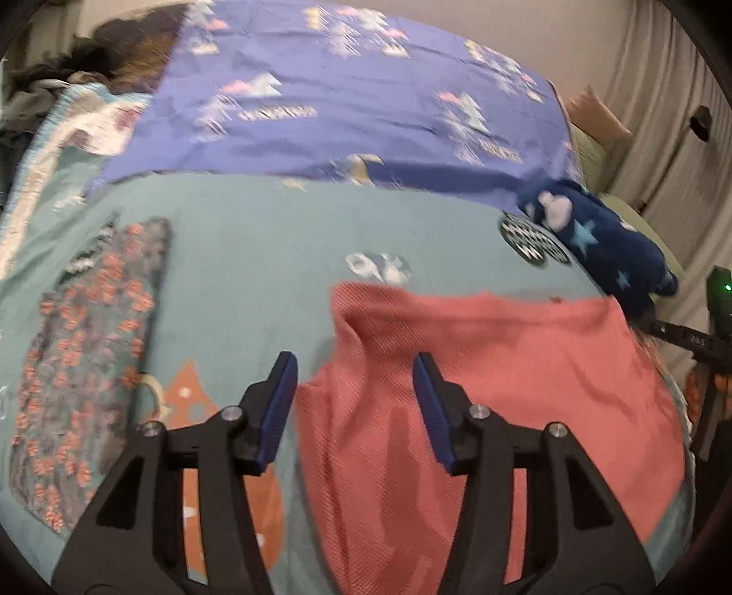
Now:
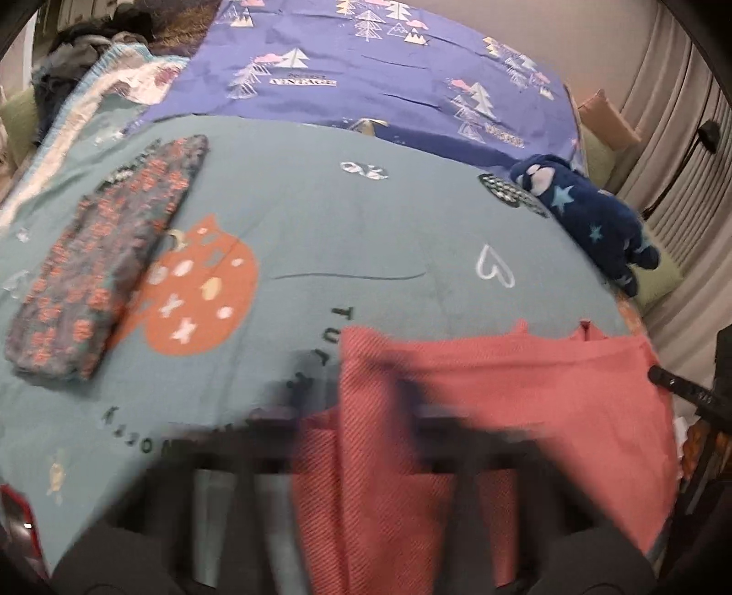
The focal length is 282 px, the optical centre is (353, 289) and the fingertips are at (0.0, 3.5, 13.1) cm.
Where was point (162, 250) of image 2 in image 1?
[143, 408]
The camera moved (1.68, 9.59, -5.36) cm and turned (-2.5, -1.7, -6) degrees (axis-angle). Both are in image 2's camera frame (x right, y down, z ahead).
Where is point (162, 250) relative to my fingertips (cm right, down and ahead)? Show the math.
Same point in image 1: (143, 408)
Lens distortion: too large to triangulate
Depth by eye: about 20.2 cm
Right of the camera: about -16.5 cm
Down from the camera: about -3.4 cm
From the fingertips = (right, down, depth) - fingertips = (-16.5, -3.4, 20.2) - (0.0, 3.5, 13.1) = (-16.5, -6.9, 7.1) cm
Would the fingertips close on that exact spot? no
